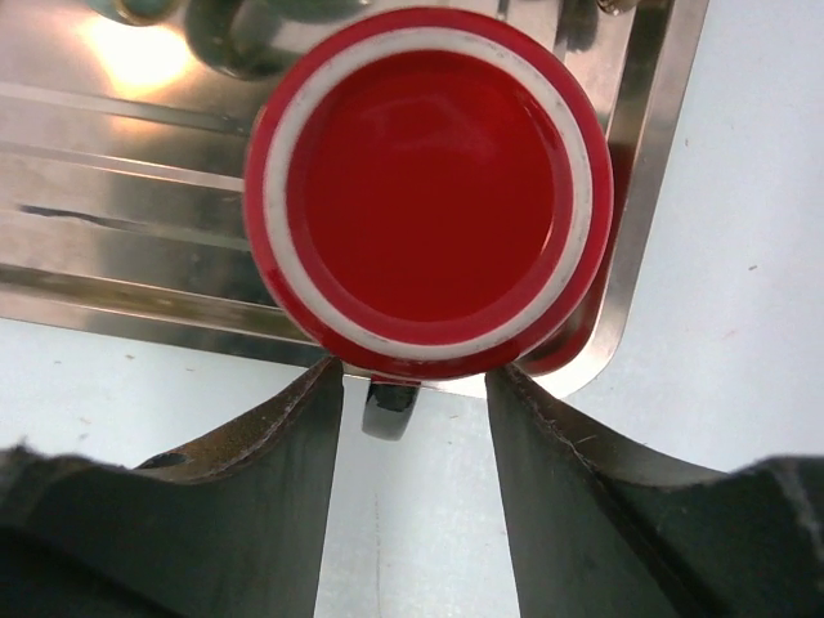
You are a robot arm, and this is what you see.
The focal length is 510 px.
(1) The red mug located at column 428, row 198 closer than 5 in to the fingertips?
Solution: yes
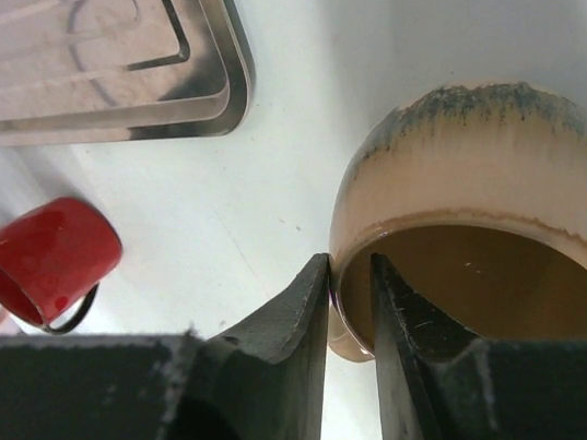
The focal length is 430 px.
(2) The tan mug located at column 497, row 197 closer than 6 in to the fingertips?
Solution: yes
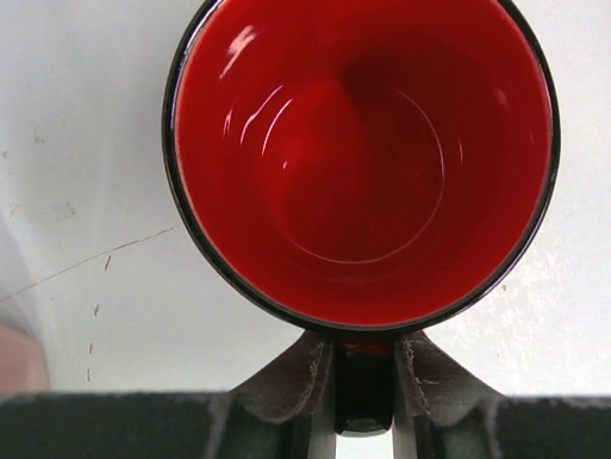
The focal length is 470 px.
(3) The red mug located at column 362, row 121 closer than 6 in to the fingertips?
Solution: yes
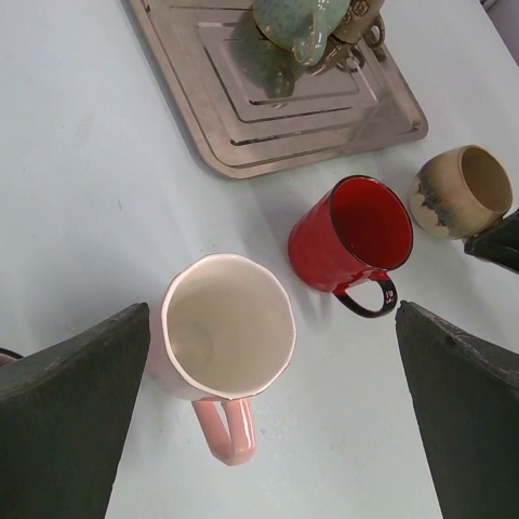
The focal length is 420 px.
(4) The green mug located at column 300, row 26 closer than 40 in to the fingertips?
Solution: yes
